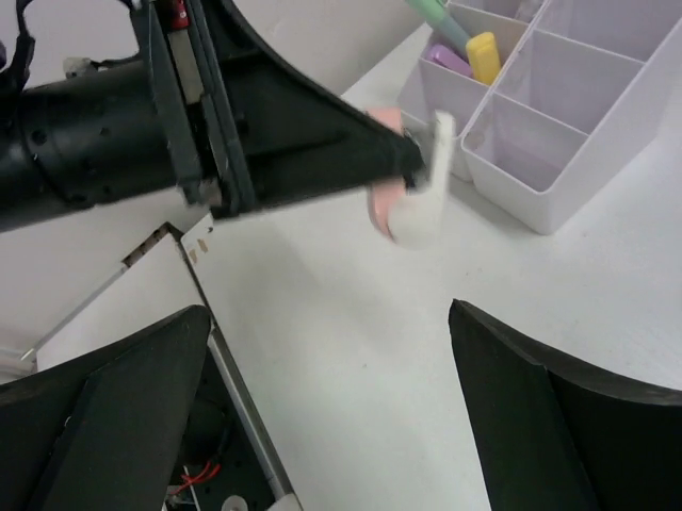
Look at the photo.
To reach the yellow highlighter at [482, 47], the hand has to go right.
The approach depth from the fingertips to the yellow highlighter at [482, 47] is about 0.273 m.
